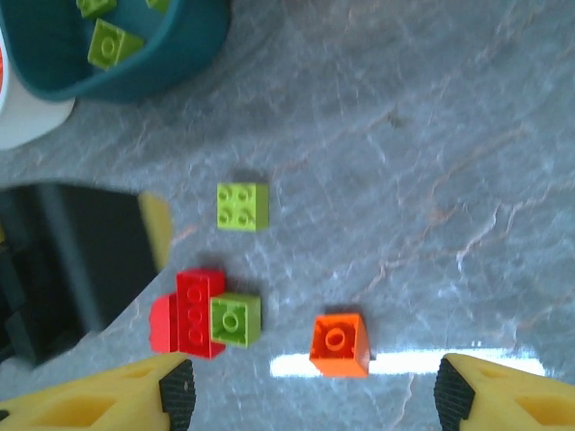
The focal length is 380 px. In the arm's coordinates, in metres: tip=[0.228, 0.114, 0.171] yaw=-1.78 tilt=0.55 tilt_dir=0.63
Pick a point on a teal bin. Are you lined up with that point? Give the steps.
Teal bin: at (48, 36)
Going straight down, the gripper lands at: (419, 262)
Gap right in the picture ~ -0.279 m
Gap up in the picture ~ 0.165 m
Picture right, in the arm's axes = (cos(yaw), sin(yaw)) = (cos(-1.78), sin(-1.78)) = (-0.208, -0.978)
Picture up, in the arm's axes = (-sin(yaw), cos(yaw)) = (0.978, -0.208)
Move = gap right * picture right + gap up * picture up = -0.279 * (-0.208, -0.978) + 0.165 * (0.978, -0.208) = (0.219, 0.239) m
New position = tip + move = (0.228, 0.114) + (0.219, 0.239) = (0.447, 0.353) m
Length of the move = sqrt(0.219**2 + 0.239**2) = 0.324 m
Lined up (within 0.02 m)? 0.324 >= 0.02, so no
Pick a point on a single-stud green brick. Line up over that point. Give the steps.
Single-stud green brick: at (234, 312)
Going straight down, the gripper lands at: (419, 262)
Gap right in the picture ~ -0.124 m
Gap up in the picture ~ -0.043 m
Picture right, in the arm's axes = (cos(yaw), sin(yaw)) = (cos(-1.78), sin(-1.78)) = (-0.208, -0.978)
Picture up, in the arm's axes = (-sin(yaw), cos(yaw)) = (0.978, -0.208)
Move = gap right * picture right + gap up * picture up = -0.124 * (-0.208, -0.978) + (-0.043) * (0.978, -0.208) = (-0.016, 0.130) m
New position = tip + move = (0.228, 0.114) + (-0.016, 0.130) = (0.212, 0.244) m
Length of the move = sqrt((-0.016)**2 + 0.130**2) = 0.131 m
Lined up to begin with (within 0.02 m)? 0.131 >= 0.02, so no
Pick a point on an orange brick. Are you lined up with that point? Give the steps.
Orange brick: at (340, 346)
Going straight down, the gripper lands at: (419, 262)
Gap right in the picture ~ -0.045 m
Gap up in the picture ~ -0.054 m
Picture right, in the arm's axes = (cos(yaw), sin(yaw)) = (cos(-1.78), sin(-1.78)) = (-0.208, -0.978)
Picture up, in the arm's axes = (-sin(yaw), cos(yaw)) = (0.978, -0.208)
Move = gap right * picture right + gap up * picture up = -0.045 * (-0.208, -0.978) + (-0.054) * (0.978, -0.208) = (-0.043, 0.055) m
New position = tip + move = (0.228, 0.114) + (-0.043, 0.055) = (0.185, 0.169) m
Length of the move = sqrt((-0.043)**2 + 0.055**2) = 0.070 m
Lined up (within 0.02 m)? 0.070 >= 0.02, so no
